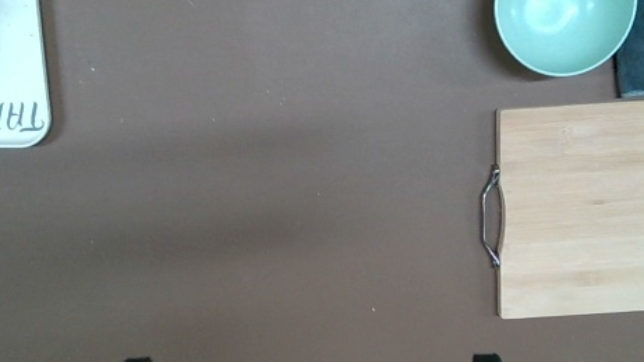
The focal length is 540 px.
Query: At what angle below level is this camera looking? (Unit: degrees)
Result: 77 deg
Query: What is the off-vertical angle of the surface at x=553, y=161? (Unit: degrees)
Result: 90 deg
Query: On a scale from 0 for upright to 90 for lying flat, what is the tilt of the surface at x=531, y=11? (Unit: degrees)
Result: 82 deg
